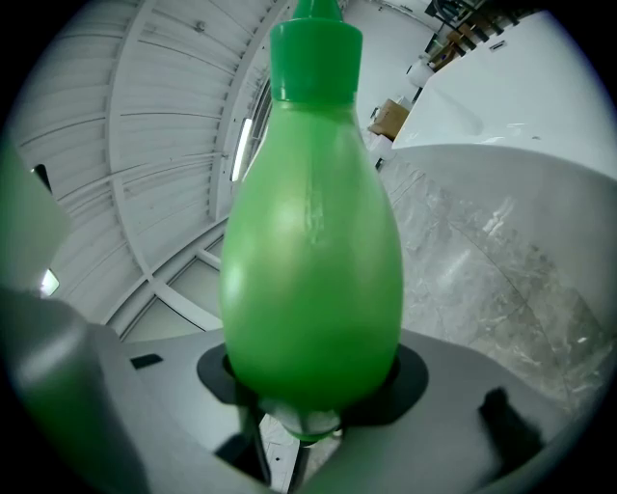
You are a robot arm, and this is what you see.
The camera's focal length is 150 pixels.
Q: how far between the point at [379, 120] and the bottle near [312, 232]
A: 3.271m
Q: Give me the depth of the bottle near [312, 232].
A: 0.074m
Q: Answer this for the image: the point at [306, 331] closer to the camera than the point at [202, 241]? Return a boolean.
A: true
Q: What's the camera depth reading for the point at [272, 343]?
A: 0.071m
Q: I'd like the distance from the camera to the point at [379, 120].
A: 2.035m
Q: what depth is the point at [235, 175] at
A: 2.594m
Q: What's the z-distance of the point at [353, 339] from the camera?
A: 0.073m
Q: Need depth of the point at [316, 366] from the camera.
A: 0.072m
